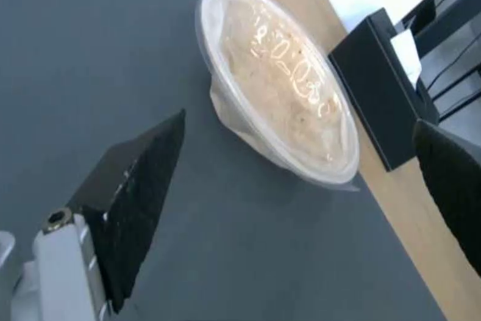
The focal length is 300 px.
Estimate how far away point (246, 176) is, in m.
0.315
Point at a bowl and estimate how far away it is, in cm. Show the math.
Position in the image: (275, 87)
Edge pixels: (219, 120), (328, 63)
Size in the image = √((328 − 219)² + (120 − 63)²) = 123 px
Actual size ≈ 14.7 cm
Distance from the camera = focal length × actual size ÷ size in the image = 300 × 14.7 ÷ 123 = 35.9 cm
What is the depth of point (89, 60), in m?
0.247
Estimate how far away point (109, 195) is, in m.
0.080
